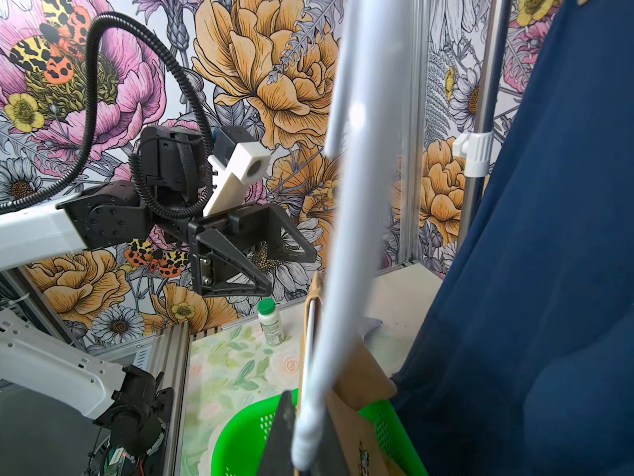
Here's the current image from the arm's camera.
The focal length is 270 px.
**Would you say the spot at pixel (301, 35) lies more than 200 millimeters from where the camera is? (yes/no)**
Yes

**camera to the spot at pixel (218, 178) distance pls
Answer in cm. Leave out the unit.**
27.2

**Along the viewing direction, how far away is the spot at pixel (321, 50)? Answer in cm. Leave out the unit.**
60.6

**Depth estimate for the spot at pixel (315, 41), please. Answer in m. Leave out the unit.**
0.595

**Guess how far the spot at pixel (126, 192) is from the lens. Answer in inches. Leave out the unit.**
11.8

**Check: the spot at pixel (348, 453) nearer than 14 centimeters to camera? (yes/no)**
No

